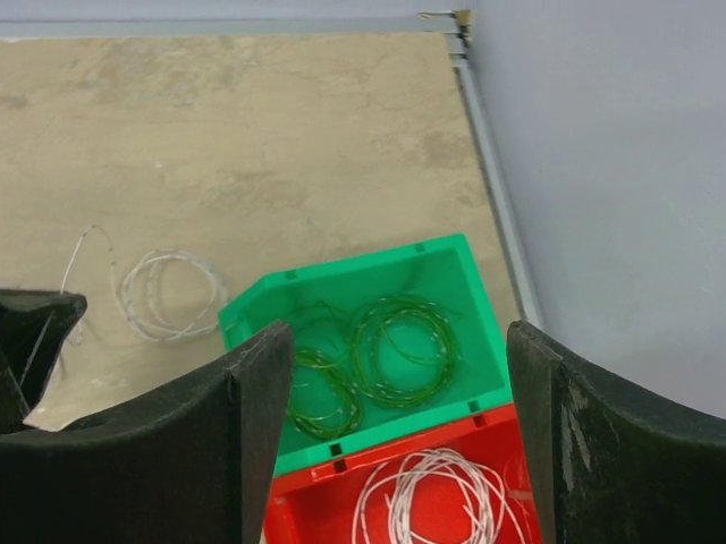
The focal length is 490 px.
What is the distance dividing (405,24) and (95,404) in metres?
0.466

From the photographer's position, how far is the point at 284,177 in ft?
1.455

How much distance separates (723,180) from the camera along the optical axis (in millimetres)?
248

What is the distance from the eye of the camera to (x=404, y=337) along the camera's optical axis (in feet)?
1.295

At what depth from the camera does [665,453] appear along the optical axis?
0.057 metres

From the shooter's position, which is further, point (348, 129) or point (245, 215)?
point (348, 129)

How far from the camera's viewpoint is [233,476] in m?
0.100

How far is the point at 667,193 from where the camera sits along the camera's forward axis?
28.8cm

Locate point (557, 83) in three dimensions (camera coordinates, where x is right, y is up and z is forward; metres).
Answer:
(0.162, 0.157, 0.398)

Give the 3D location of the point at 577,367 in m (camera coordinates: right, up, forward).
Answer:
(0.045, -0.020, 0.098)

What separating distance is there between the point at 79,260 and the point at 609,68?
42.0cm

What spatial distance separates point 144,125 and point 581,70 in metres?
0.369

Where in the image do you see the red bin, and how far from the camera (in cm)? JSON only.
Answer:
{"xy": [312, 510], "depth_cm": 34.2}

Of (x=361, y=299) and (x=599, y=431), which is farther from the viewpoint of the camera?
(x=361, y=299)

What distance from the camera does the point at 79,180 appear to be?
1.400 feet

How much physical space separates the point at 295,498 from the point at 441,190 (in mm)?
282

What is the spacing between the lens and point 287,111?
46.9 cm

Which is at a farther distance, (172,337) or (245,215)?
(245,215)
